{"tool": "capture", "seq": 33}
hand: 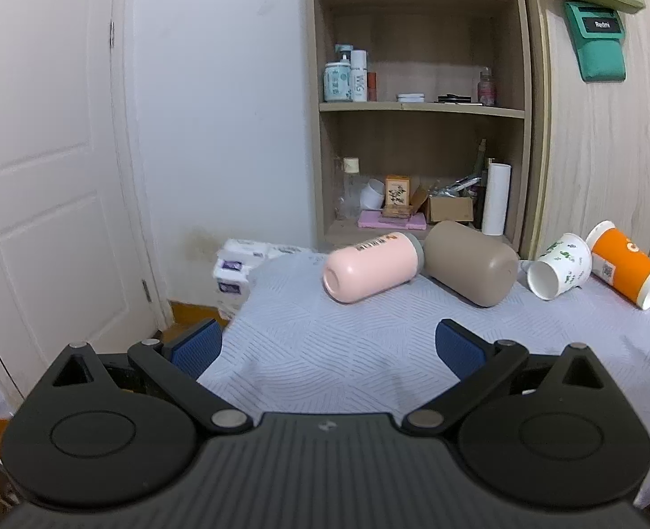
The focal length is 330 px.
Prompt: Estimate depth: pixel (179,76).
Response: About 1006 mm

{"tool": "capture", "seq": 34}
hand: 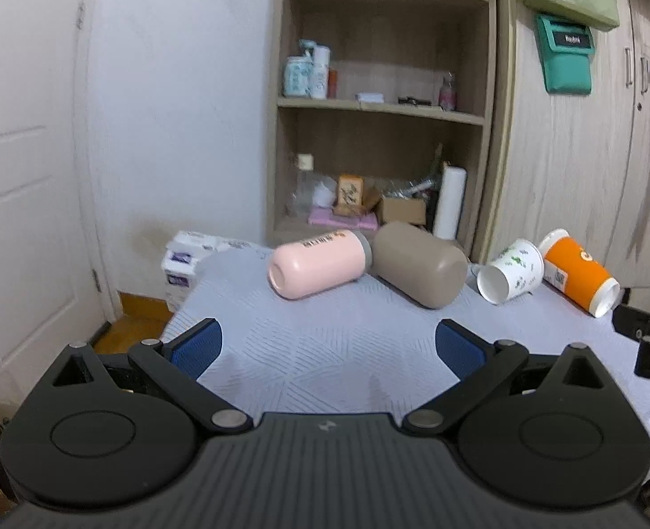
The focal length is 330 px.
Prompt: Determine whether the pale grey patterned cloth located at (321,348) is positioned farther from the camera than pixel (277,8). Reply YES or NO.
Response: NO

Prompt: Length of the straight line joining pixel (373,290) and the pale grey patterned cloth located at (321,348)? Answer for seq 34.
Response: About 126 mm

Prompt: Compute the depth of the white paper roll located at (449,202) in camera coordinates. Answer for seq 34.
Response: About 768 mm

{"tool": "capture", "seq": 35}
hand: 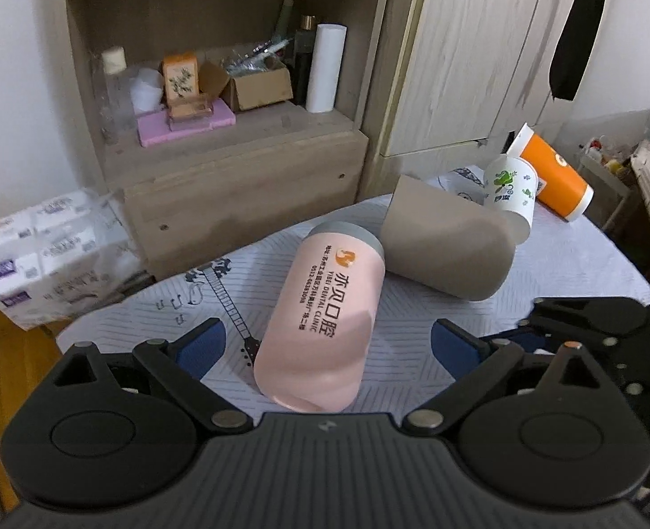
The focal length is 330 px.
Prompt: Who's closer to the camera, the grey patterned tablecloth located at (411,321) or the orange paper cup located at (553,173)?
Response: The grey patterned tablecloth

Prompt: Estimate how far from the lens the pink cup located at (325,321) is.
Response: About 170 mm

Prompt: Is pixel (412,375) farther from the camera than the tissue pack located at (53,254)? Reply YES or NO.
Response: NO

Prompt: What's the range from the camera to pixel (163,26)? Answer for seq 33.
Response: About 919 mm

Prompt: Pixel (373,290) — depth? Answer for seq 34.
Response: About 397 mm

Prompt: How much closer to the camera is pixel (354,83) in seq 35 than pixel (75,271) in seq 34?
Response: 503 mm

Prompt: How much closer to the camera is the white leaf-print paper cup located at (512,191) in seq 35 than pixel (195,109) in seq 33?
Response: 766 mm

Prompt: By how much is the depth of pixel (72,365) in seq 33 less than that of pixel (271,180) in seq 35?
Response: 478 mm

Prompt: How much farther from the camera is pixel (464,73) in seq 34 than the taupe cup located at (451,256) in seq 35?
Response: 493 mm

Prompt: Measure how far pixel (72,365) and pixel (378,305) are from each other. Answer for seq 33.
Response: About 320 mm

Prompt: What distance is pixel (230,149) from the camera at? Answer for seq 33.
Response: About 1101 mm

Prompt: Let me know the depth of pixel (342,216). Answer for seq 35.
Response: About 305 mm

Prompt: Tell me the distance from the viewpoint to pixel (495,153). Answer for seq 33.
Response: About 804 mm

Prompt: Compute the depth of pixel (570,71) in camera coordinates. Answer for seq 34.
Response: About 458 mm

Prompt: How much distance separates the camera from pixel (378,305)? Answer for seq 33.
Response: About 365 mm

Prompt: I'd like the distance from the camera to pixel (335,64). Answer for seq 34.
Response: About 834 mm

